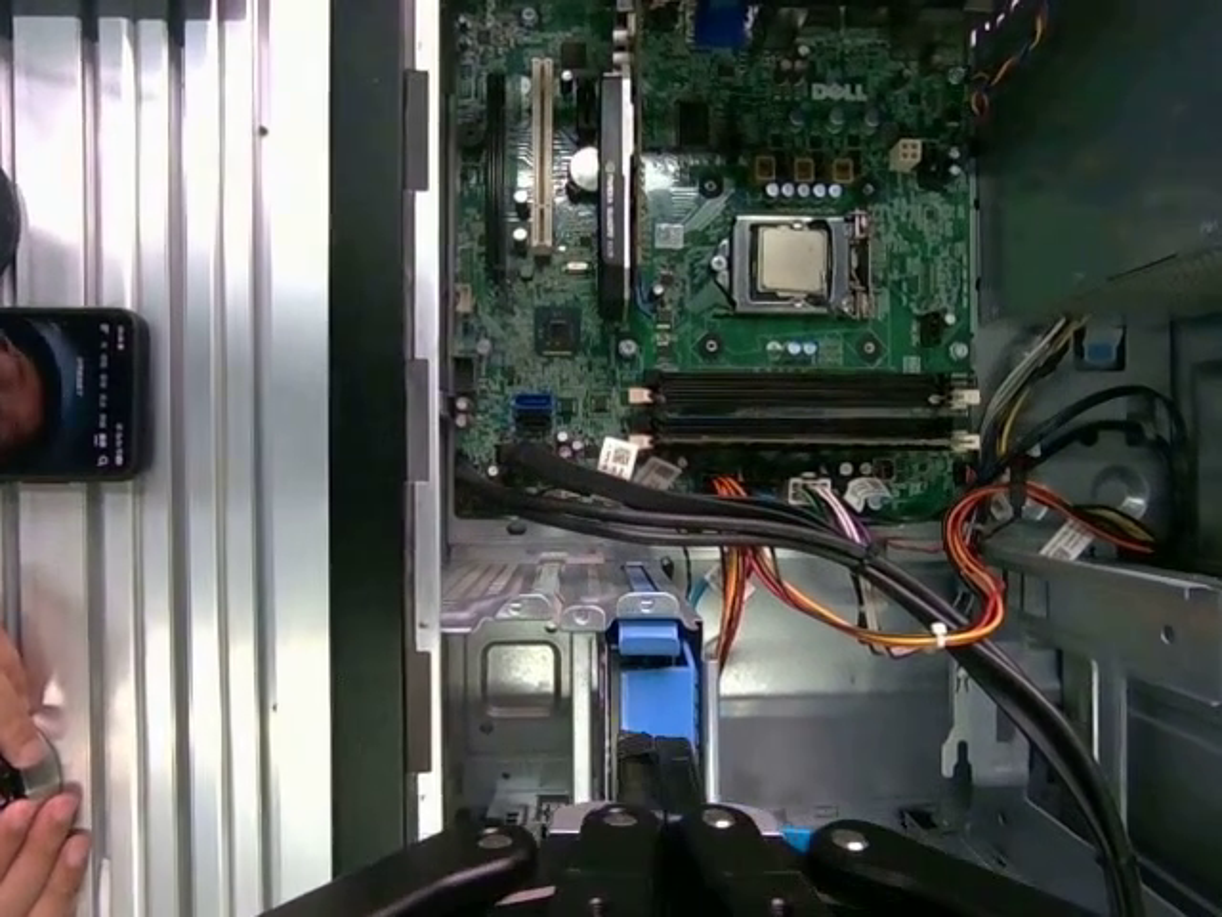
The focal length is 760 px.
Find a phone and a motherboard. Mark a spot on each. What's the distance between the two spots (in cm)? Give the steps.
Phone: at (77, 394), depth ≈ 34.2 cm
Motherboard: at (726, 249), depth ≈ 35.1 cm
Offset across the image ≈ 30.6 cm
Depth offset = 35.1 − 34.2 = 0.9 cm
Straight-line distance = √(offset across the image² + depth offset²) = √(30.6² + 0.9²) = 30.6 cm
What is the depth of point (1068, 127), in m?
0.30
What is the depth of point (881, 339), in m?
0.35
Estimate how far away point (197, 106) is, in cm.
36.0
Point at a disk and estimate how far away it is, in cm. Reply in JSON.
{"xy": [659, 719], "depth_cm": 20.9}
